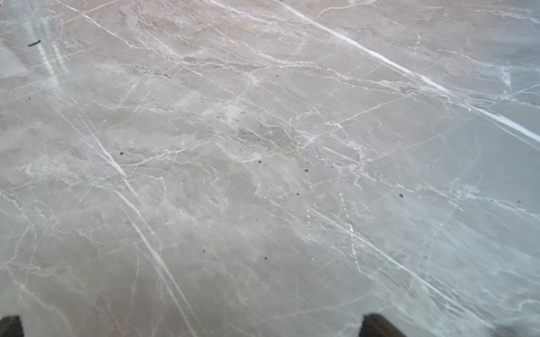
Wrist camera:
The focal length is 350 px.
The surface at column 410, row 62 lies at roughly 275 mm from the camera.
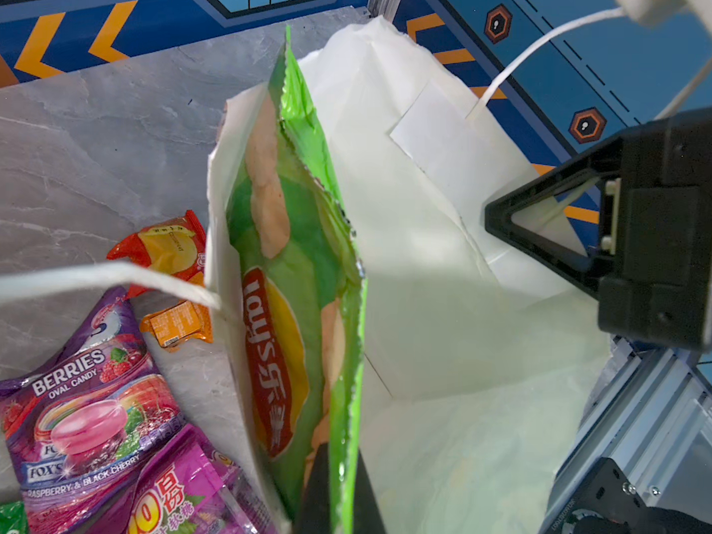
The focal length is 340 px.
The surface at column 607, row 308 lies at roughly 123 mm from the camera.
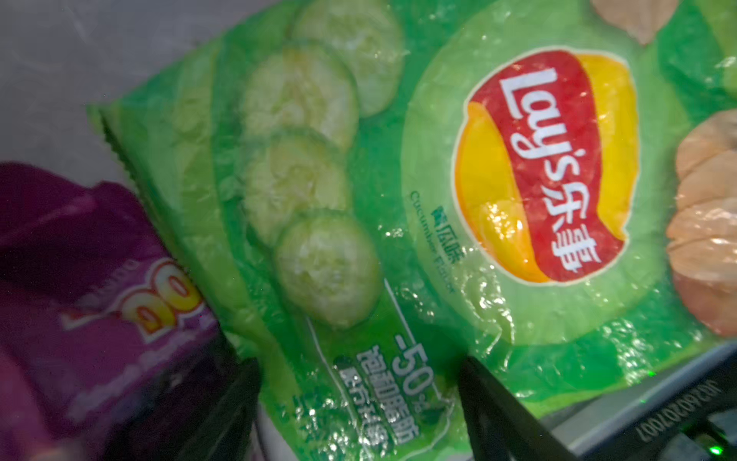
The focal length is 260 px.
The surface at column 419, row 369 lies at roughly 90 mm from the camera.
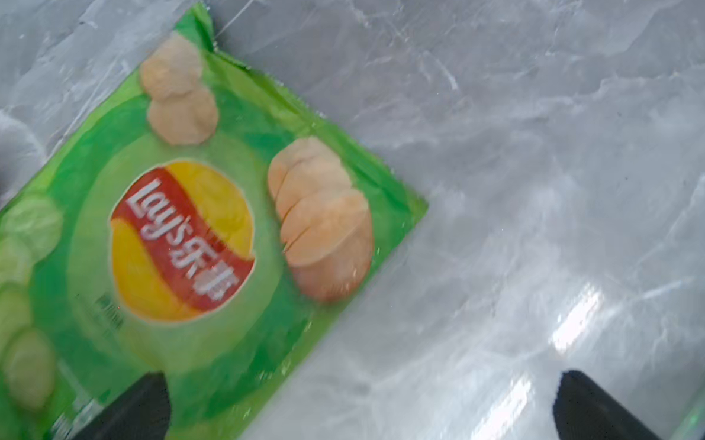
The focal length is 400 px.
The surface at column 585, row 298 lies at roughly 197 mm from the camera.
